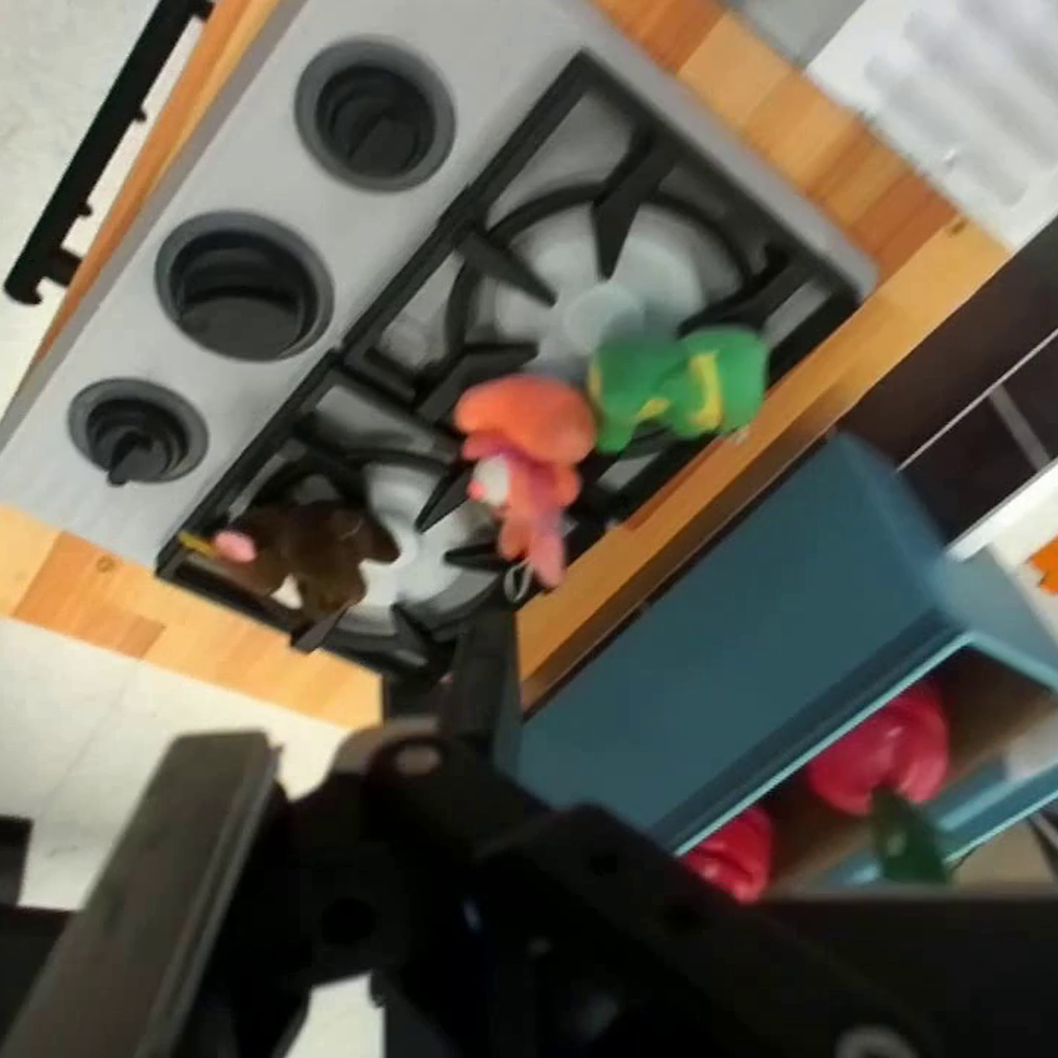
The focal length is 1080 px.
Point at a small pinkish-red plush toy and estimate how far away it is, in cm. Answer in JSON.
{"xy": [526, 416], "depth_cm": 36.9}
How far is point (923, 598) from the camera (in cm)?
33.6
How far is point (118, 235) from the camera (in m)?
0.370
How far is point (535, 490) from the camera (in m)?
0.382
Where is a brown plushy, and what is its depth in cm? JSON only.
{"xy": [304, 541], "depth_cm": 39.7}
